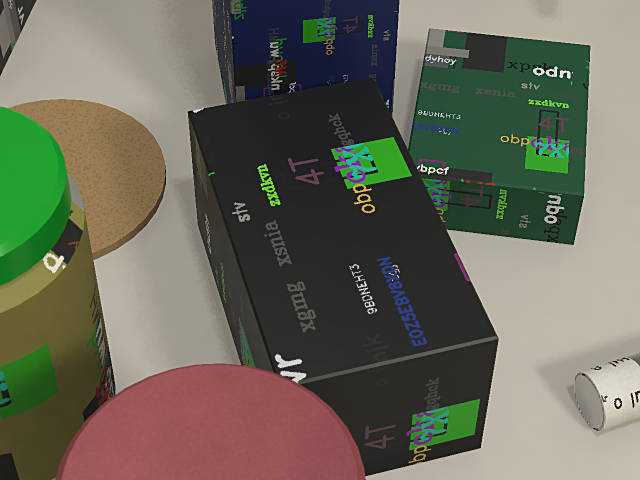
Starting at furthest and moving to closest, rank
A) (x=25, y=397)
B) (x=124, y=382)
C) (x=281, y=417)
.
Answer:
1. (x=124, y=382)
2. (x=25, y=397)
3. (x=281, y=417)

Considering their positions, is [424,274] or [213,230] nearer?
[424,274]

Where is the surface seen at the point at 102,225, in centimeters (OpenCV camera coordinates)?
(-8.4, -0.6, 52.1)

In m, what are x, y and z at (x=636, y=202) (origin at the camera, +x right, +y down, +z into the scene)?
(0.126, -0.015, 0.537)

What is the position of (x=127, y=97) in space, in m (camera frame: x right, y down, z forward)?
(-0.083, -0.061, 0.578)

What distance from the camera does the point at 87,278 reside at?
0.408 meters

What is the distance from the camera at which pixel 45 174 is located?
1.263ft

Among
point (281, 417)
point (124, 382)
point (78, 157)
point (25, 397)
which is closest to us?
point (281, 417)

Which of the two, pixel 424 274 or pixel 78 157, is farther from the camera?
pixel 78 157

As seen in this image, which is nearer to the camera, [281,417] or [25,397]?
[281,417]

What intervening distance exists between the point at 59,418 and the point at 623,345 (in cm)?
20.3

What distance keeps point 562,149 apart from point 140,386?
0.764ft

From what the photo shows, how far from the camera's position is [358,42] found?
502mm

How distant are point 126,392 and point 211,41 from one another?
11.48 inches

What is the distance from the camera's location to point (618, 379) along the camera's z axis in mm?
451

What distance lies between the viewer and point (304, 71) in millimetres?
507

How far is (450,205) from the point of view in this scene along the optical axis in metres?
0.515

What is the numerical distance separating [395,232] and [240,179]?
5.7 cm

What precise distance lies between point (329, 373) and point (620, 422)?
114 millimetres

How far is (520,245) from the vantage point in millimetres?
521

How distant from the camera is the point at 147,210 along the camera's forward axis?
0.527 meters

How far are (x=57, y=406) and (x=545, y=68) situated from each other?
249mm

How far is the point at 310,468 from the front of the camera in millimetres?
327
